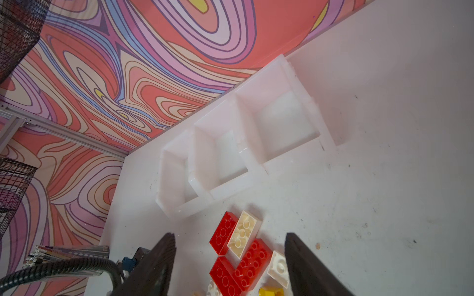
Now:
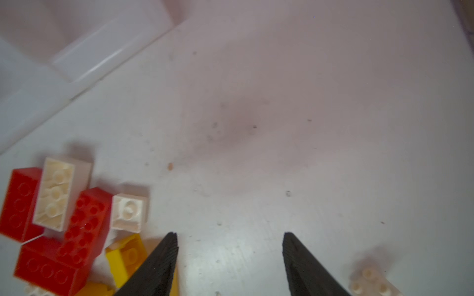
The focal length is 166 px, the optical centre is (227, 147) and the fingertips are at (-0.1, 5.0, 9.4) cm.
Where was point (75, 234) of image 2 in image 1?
[247, 265]
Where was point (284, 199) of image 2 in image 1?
out of view
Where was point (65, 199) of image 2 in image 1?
[246, 239]
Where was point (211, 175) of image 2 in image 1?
[358, 270]
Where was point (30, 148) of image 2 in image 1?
[231, 201]
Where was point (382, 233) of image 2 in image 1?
out of view
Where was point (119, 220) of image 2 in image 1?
[272, 270]
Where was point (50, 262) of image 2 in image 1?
[228, 276]
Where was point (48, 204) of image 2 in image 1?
[237, 238]
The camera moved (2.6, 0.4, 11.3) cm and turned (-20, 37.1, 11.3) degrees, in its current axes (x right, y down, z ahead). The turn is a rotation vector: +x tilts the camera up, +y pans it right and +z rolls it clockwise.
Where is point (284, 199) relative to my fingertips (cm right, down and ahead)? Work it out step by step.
In image 1: out of view, so can't triangulate
Estimated depth ≈ 17.1 cm
Right of the camera ≈ 5.9 cm
Down from the camera ≈ 5.0 cm
From the fingertips = (right, down, depth) - fingertips = (5.9, 5.0, 17.1) - (-0.1, 5.0, 9.4) = (6.0, 0.0, 7.7) cm
Between the fingers? no
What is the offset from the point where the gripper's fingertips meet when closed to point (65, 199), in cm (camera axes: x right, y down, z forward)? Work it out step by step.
In image 1: (246, 239)
Lens distortion: small
With the camera's turn undone = (246, 239) rotated by (20, -37.1, -11.3) degrees = (147, 184)
Disparity in x = 147 - 65 = 82 px
Pixels from centre = 147 - 227 = -80 px
Depth = (focal length · move right - pixels from centre · move ahead) / disparity = (166 · 2.6 - (-80) · 11.3) / 82 = (431.6 - (-904)) / 82 = 1335.6 / 82 = 16.3 cm
Right of the camera ≈ -16.0 cm
Down from the camera ≈ 4.8 cm
From the fingertips = (right, down, depth) - fingertips = (-16.0, 4.8, 16.3) - (-0.1, 5.0, 9.4) = (-15.9, -0.2, 6.9) cm
Between the fingers? no
